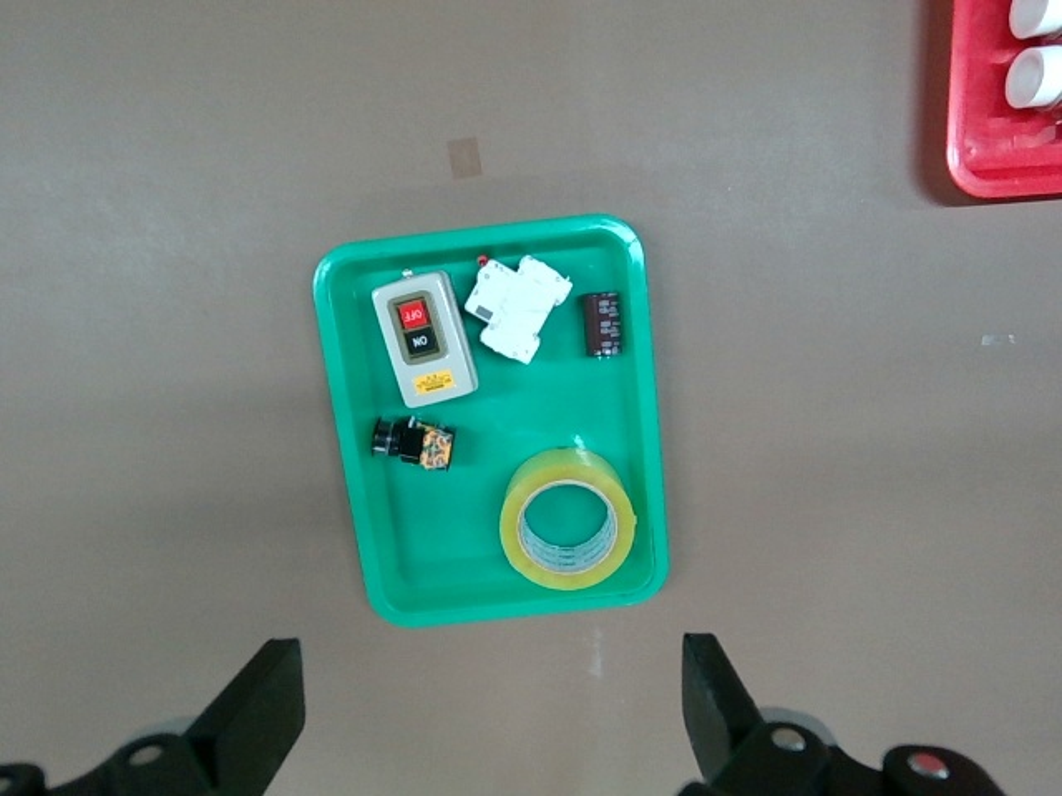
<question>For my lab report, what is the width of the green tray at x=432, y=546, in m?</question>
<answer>0.262 meters wide.</answer>
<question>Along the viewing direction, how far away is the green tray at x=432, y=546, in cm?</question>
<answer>Somewhere near 57.9 centimeters.</answer>
